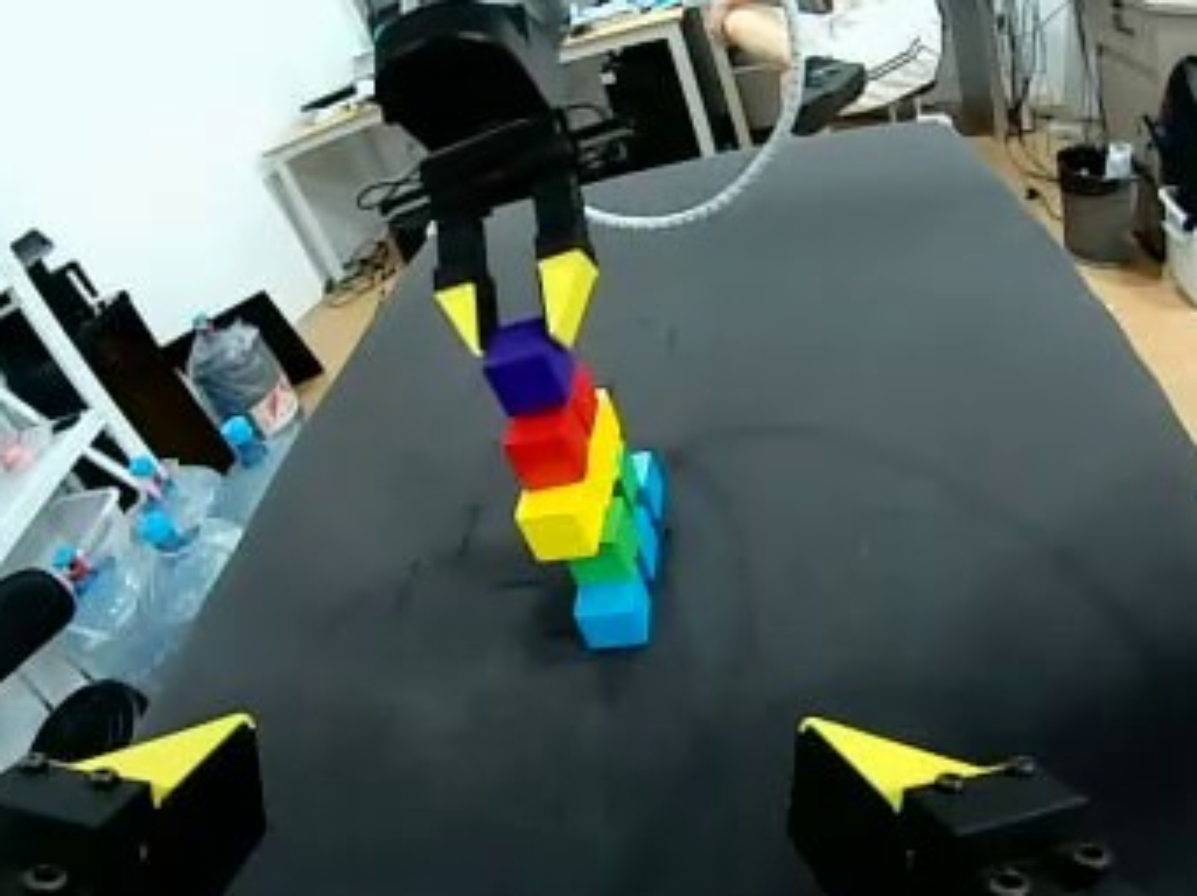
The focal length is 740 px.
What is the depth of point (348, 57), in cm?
316.8
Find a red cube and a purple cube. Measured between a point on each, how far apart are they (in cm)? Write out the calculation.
Red cube: at (544, 446), depth: about 32.6 cm
Purple cube: at (530, 372), depth: about 31.6 cm
Difference in the image plane: about 3.2 cm
Depth difference = 32.6 - 31.6 = 1.0 cm
Total distance = sqrt(difference in the image plane^2 + depth difference^2) = sqrt(3.2^2 + 1.0^2) = 3.4 cm
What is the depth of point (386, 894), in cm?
30.0
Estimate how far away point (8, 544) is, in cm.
127.2
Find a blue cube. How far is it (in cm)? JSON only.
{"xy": [607, 610], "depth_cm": 35.2}
